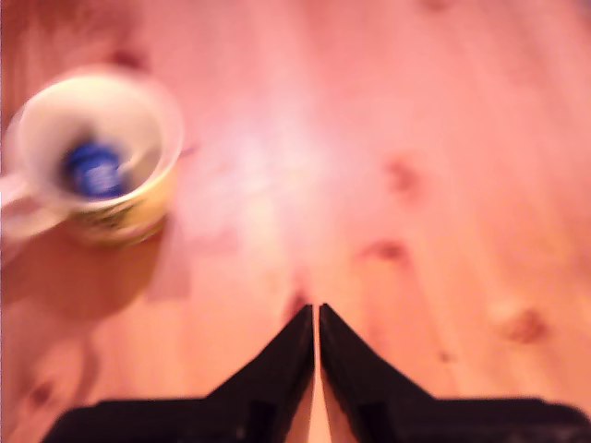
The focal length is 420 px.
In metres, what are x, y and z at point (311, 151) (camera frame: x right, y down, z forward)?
(0.012, -0.065, 0.366)

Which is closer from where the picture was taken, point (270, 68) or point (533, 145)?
point (270, 68)

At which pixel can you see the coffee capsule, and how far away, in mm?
(93, 168), 270 mm

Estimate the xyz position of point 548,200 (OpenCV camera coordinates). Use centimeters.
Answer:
(23.7, -2.3, 39.7)

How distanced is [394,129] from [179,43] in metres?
0.216

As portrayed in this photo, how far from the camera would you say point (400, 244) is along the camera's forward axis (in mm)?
345

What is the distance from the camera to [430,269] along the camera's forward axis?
1.116ft

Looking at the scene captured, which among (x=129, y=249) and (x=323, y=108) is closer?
(x=129, y=249)

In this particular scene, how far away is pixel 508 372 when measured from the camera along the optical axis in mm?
316

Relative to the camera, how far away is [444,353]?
1.023 ft

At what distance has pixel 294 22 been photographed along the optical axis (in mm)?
429

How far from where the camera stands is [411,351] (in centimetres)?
30.8

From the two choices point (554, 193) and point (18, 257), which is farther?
point (554, 193)

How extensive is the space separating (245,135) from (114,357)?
20.0cm

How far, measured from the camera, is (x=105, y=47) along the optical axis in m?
0.367

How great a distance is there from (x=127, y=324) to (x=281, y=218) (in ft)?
0.440

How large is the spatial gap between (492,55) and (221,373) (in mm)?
441

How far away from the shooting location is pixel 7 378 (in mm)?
249
